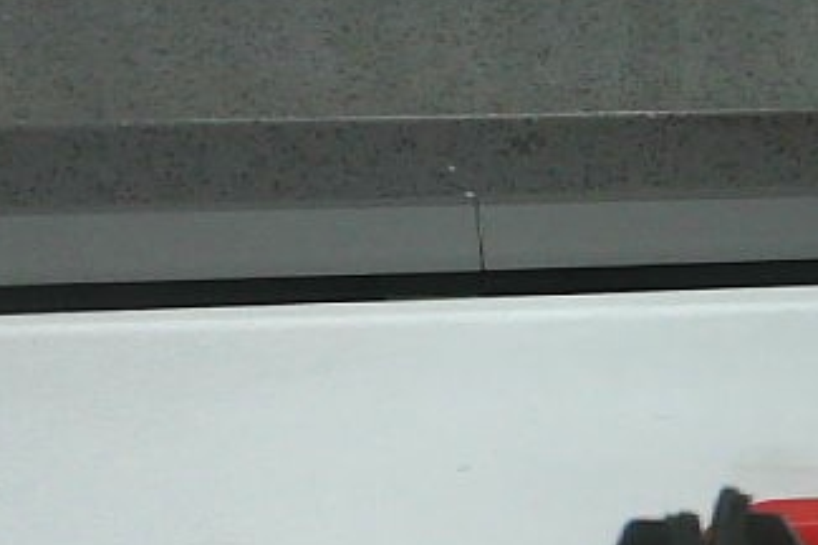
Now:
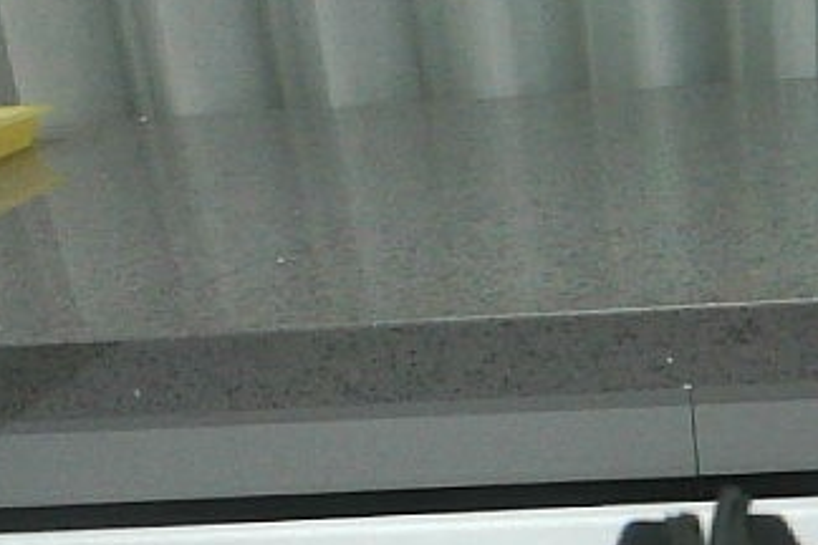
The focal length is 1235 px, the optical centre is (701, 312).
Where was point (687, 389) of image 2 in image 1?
[470, 197]
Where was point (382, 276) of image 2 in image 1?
[128, 48]
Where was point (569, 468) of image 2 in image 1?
[350, 264]
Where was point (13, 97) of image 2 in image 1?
out of view
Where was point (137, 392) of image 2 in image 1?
out of view
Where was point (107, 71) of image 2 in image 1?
out of view
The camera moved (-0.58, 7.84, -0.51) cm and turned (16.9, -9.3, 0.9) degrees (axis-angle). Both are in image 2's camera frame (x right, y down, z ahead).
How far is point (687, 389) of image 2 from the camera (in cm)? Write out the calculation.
Match in image 1: (470, 197)
Lens distortion: small
Without the rotation = (470, 197) rotated by (-16.9, 9.3, -0.9) degrees = (674, 567)
Parallax in y = 567 − 389 = 178 px
Pixels from centre = 567 − 312 = 255 px
Depth = (focal length × move down − pixels from centre × move ahead) / parallax = (1235 × 7.84 − 255 × (-0.51)) / 178 = (9682.4 − (-130.05)) / 178 = 9812.45 / 178 = 55.1 cm
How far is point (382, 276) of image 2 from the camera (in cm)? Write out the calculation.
Match in image 1: (128, 48)
Lens distortion: small
Without the rotation = (128, 48) rotated by (-16.9, 9.3, -0.9) degrees = (364, 429)
Parallax in y = 429 − 276 = 153 px
Pixels from centre = 429 − 312 = 117 px
Depth = (focal length × move down − pixels from centre × move ahead) / parallax = (1235 × 7.84 − 117 × (-0.51)) / 153 = (9682.4 − (-59.67)) / 153 = 9742.07 / 153 = 63.7 cm
